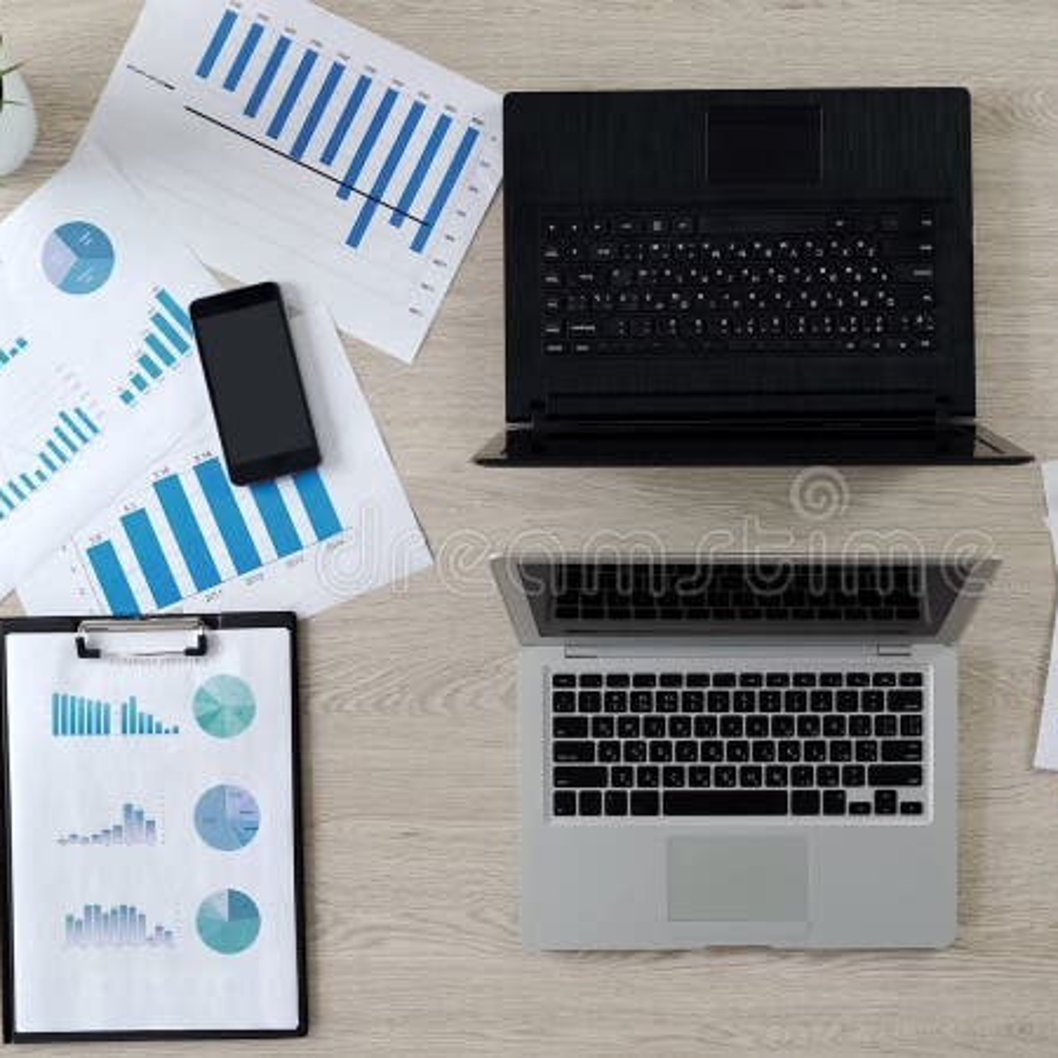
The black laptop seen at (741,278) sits 4 feet from the camera.
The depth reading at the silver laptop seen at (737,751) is 4 feet.
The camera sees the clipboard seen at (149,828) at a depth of 4 feet.
